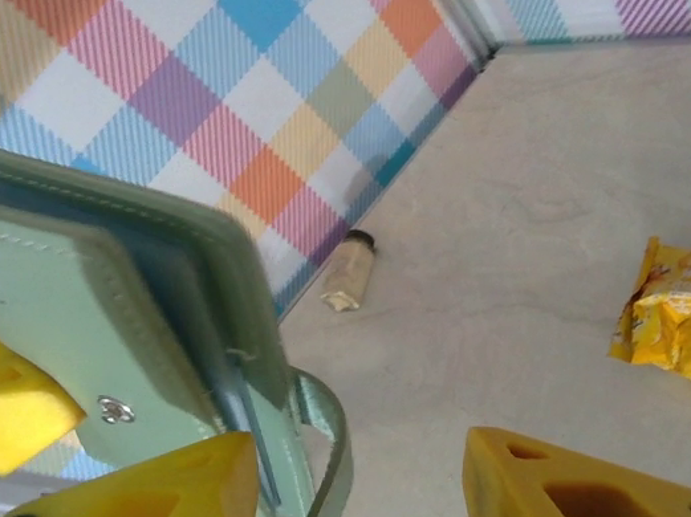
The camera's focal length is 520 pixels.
[request] In this picture, how far from the camera is pixel (9, 40)? [centimetres]
[reply] 59.1 centimeters or so.
[request] At what distance from the camera does pixel (11, 226) appear? [centimetres]
[reply] It's roughly 8.2 centimeters from the lens.
[request] Please report the distance between the lens and pixel (261, 229). [centimetres]
[reply] Its depth is about 80.7 centimeters.
[request] What's the depth of pixel (521, 129) in this frame? [centimetres]
[reply] Looks like 67.4 centimeters.
